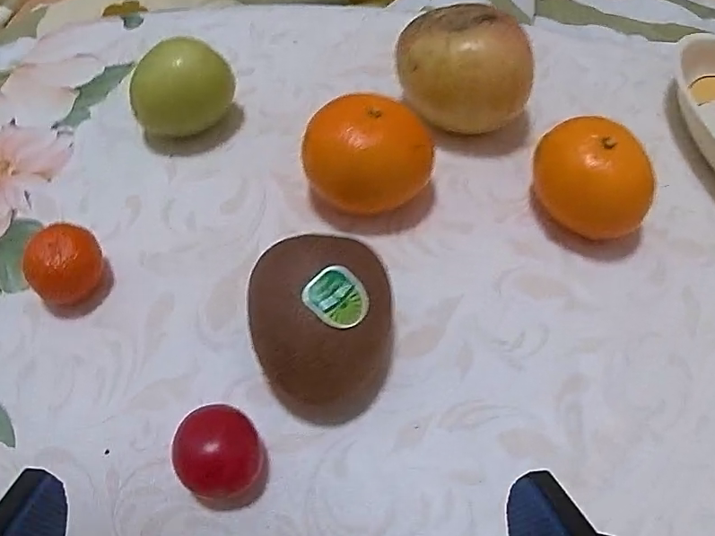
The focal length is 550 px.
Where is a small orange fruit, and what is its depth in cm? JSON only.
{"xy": [369, 151], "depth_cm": 21.2}
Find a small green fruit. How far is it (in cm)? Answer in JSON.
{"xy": [184, 86], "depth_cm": 24.8}
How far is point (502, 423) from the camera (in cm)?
19.2
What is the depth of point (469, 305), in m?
0.217
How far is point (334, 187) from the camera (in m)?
0.223
